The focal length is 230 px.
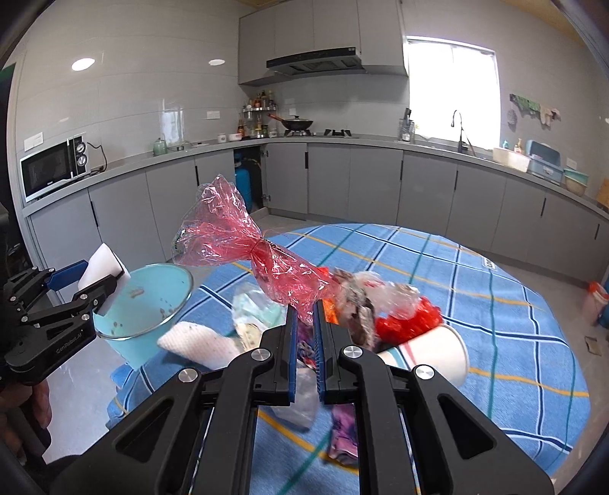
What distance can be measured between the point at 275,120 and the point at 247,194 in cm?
103.1

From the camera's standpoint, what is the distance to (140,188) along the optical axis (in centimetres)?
112.3

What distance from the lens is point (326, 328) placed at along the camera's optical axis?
9.6 cm

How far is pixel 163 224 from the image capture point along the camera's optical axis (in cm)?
134.8

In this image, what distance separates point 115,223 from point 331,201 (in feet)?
5.45

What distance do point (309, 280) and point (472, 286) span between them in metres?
0.35

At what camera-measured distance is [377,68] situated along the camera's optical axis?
1543mm

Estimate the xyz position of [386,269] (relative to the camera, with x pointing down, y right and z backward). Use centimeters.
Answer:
(3.5, 14.8, -39.1)

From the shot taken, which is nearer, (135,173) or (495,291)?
(495,291)

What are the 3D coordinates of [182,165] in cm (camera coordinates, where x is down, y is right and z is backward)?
(-56.2, -79.1, -134.5)

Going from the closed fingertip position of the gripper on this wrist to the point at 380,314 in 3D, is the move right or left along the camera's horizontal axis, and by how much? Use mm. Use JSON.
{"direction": "right", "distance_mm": 82}

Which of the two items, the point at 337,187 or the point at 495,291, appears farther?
the point at 337,187

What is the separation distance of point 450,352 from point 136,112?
2215 mm

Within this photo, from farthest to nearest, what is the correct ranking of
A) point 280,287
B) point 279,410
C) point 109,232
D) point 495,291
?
point 109,232
point 495,291
point 279,410
point 280,287

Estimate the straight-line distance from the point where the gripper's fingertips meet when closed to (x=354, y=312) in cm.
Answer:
10.0

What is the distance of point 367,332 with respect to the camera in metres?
0.21

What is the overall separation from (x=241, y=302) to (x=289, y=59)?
7.559 feet

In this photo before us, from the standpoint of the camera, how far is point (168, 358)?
0.22 metres

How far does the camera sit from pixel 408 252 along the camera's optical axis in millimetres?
431

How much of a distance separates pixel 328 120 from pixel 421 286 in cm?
233.3

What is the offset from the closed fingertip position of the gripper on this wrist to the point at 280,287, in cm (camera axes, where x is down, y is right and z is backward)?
(-1.5, -1.3, -0.5)

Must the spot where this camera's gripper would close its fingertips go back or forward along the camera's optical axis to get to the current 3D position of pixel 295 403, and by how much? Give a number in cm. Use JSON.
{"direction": "forward", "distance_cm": 2.6}

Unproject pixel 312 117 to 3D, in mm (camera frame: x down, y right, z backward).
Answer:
(-1432, 121, -2262)

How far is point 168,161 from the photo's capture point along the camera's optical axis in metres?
1.25

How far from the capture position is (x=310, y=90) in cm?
213.8

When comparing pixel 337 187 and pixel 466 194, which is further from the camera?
pixel 337 187

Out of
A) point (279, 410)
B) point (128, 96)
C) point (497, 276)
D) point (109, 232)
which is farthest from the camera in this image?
point (128, 96)
